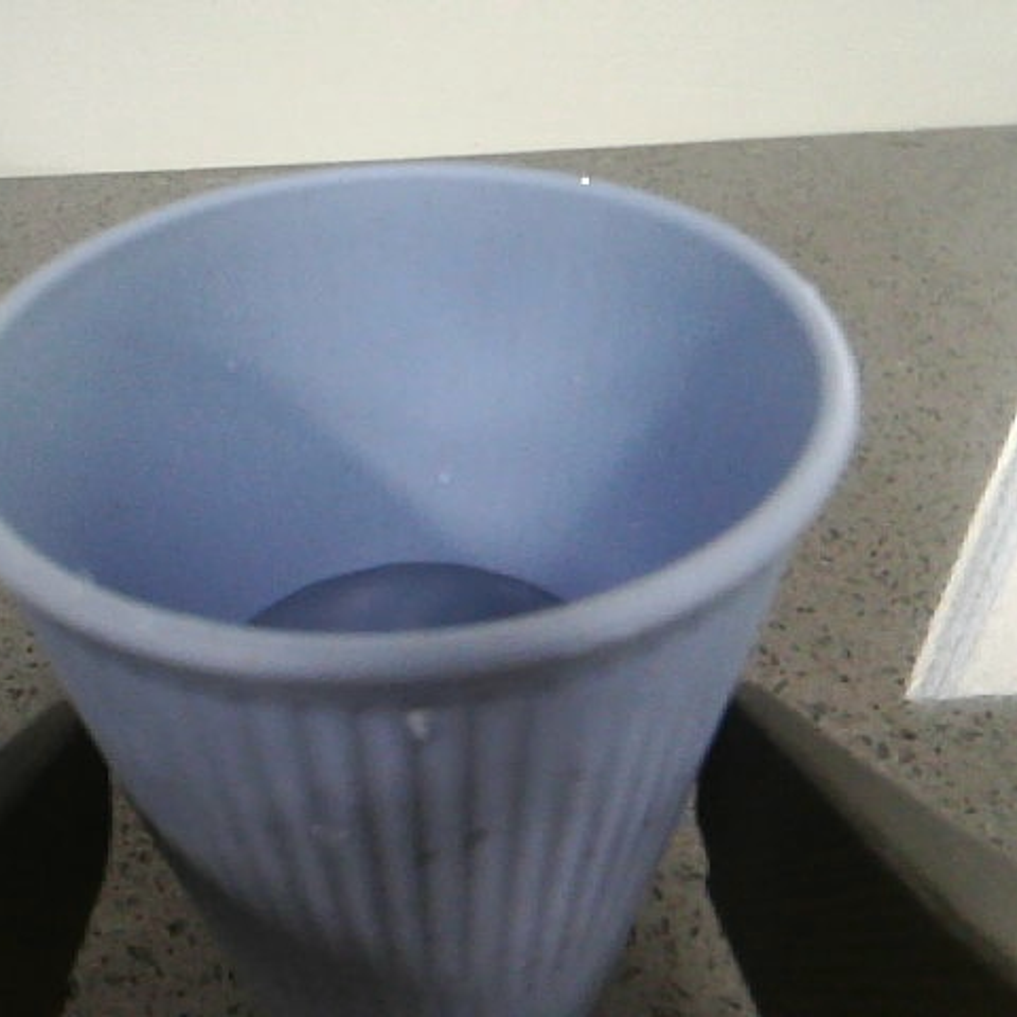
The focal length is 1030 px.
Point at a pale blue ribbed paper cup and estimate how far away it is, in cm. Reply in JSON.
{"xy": [545, 380], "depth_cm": 11.6}
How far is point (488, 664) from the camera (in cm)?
6.1
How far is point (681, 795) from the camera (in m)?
0.090
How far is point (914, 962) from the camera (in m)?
0.073
